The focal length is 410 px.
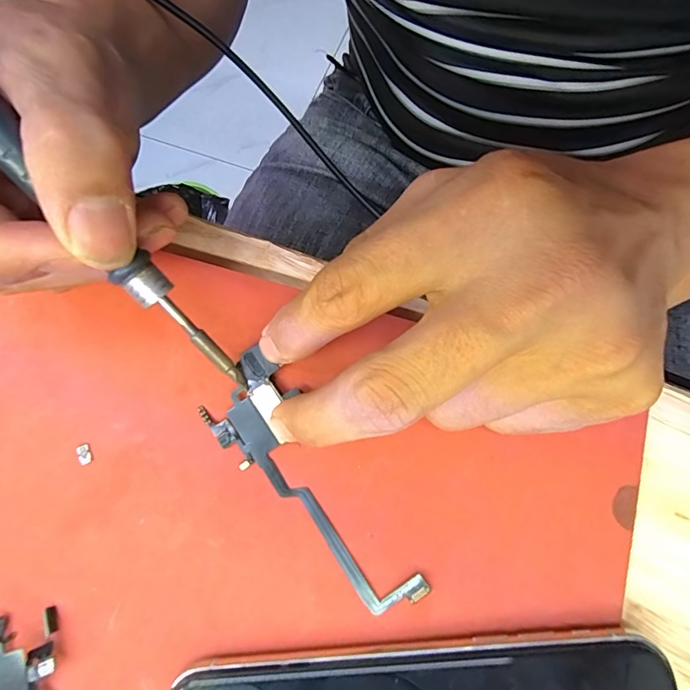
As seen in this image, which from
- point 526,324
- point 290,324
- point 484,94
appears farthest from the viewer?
point 484,94

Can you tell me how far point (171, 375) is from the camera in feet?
0.502

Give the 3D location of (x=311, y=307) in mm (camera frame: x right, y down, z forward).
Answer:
(-9, -11, 116)

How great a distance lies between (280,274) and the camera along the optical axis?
16.9 centimetres

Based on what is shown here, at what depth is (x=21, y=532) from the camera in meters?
0.141

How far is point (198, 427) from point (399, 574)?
0.083 metres

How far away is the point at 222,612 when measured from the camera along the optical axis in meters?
0.130

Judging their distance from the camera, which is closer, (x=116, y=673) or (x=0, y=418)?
(x=116, y=673)

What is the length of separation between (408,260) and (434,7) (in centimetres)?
21.1

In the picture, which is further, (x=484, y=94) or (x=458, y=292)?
(x=484, y=94)

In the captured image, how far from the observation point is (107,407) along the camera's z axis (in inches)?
5.93

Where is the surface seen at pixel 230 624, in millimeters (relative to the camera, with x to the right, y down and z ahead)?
(-35, 87, 129)

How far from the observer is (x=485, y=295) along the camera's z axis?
94mm

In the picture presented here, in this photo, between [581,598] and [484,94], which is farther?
[484,94]

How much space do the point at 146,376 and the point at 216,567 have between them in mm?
71

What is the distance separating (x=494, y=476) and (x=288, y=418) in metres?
0.071

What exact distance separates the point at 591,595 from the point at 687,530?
1.69 inches

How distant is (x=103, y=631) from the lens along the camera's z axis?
0.429 ft

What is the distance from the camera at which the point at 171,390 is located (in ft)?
0.496

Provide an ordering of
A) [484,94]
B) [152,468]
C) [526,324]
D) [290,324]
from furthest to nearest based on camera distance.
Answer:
[484,94], [152,468], [290,324], [526,324]

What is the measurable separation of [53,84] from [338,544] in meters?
0.150

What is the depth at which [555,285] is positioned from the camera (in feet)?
0.292

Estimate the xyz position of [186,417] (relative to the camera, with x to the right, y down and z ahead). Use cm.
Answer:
(-5.7, 2.6, 14.8)
